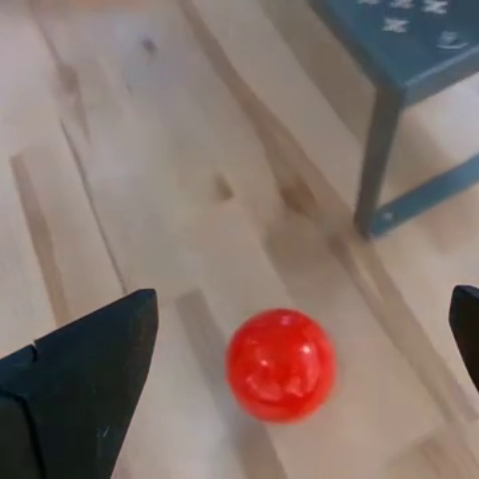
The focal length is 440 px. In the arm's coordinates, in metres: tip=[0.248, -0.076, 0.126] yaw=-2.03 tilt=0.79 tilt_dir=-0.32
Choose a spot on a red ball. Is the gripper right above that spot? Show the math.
Red ball: at (280, 363)
Where the gripper would land: (327, 365)
Gap right in the image ≈ -0.021 m
Gap up in the image ≈ 0.000 m
Image right, in the arm's axes = (cos(yaw), sin(yaw)) = (cos(-2.03), sin(-2.03)) = (-0.443, -0.896)
Image up, in the arm's axes = (-sin(yaw), cos(yaw)) = (0.896, -0.443)
Move = gap right × image right + gap up × image up = -0.021 × (-0.443, -0.896) + 0.000 × (0.896, -0.443) = (0.009, 0.019) m
Goal = tip + move = (0.248, -0.076) + (0.009, 0.019) = (0.257, -0.057) m
Length of the move = √(0.009² + 0.019²) = 0.021 m
Lined up (within 0.02 m)? 0.021 ≥ 0.02, so no
